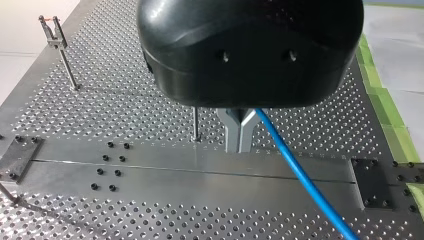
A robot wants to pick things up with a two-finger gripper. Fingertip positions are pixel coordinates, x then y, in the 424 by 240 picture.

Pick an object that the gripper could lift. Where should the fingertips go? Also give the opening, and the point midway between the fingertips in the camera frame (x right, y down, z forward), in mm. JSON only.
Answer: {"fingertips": [[33, 33], [72, 30]], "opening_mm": 69, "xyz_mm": [-304, -179, 576]}

